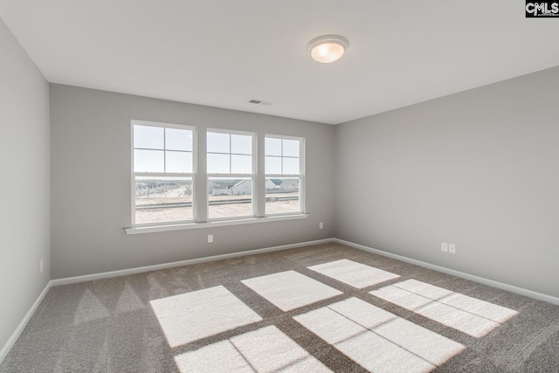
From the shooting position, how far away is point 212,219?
4379 millimetres

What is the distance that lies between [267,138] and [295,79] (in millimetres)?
1870

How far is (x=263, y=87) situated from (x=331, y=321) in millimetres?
2736

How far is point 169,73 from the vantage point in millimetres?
2980

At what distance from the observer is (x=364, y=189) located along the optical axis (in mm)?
5016

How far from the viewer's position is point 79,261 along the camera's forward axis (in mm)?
3428

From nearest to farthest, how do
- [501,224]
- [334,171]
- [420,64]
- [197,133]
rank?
1. [420,64]
2. [501,224]
3. [197,133]
4. [334,171]

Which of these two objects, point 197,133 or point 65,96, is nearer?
point 65,96

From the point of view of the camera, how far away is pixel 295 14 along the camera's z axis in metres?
1.93

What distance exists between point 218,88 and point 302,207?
2802 millimetres

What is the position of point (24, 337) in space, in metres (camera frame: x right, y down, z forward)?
(-2.08, 1.23, 2.22)

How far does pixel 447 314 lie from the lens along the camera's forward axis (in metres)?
2.60

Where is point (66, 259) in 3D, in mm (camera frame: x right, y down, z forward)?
(-2629, 896, 3363)

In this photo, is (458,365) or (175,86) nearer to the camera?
(458,365)

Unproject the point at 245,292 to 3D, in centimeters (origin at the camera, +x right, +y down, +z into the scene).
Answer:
(-39, 121, 313)

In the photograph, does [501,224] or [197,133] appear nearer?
[501,224]

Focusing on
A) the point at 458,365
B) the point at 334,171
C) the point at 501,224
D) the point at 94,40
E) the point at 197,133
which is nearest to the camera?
the point at 458,365

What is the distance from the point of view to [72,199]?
339cm

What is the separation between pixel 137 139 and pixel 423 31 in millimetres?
3610

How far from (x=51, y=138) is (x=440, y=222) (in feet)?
17.0

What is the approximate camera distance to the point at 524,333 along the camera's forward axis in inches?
89.5

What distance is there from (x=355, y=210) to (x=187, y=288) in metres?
3.31

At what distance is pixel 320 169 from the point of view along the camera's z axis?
5.51 metres
